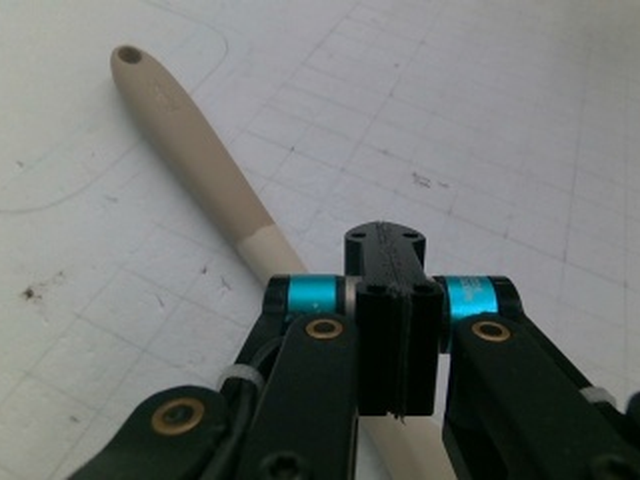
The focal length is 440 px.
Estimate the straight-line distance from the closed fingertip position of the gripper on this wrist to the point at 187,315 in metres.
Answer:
0.064

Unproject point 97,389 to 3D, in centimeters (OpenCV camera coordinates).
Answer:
(-6.2, 4.2, 12.3)

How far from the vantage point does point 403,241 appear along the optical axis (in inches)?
3.53

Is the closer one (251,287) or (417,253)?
(417,253)

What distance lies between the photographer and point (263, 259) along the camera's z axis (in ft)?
0.481

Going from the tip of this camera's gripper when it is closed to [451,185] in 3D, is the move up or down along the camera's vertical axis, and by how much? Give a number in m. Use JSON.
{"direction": "up", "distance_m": 0.031}

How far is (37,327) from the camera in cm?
13.2

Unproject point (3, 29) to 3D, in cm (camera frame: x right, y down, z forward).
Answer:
(-15.2, -10.1, 21.4)

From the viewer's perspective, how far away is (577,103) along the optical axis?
9.04 inches

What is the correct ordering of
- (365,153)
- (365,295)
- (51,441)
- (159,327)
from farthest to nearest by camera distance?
(365,153), (159,327), (51,441), (365,295)

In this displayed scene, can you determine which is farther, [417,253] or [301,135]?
[301,135]

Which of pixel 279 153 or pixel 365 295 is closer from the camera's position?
pixel 365 295

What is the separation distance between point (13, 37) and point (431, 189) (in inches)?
8.22

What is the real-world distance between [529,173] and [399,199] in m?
0.067

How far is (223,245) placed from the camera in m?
0.155

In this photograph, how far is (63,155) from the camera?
0.564 ft

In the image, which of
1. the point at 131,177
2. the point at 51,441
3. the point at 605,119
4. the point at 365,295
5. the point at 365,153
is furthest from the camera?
the point at 605,119

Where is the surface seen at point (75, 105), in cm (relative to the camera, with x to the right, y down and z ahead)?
(-10.4, -5.8, 18.9)

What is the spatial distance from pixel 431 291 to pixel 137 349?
0.096 m

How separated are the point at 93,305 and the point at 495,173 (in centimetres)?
16.6

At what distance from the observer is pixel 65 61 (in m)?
0.205

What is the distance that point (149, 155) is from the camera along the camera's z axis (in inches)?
6.94

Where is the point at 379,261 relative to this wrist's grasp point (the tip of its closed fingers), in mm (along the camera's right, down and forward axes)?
(-3, -3, -31)

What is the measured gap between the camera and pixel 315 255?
156 millimetres

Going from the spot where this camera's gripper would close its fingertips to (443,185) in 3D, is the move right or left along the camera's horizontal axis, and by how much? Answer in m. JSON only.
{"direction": "right", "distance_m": 0.038}

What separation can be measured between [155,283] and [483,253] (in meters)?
0.118
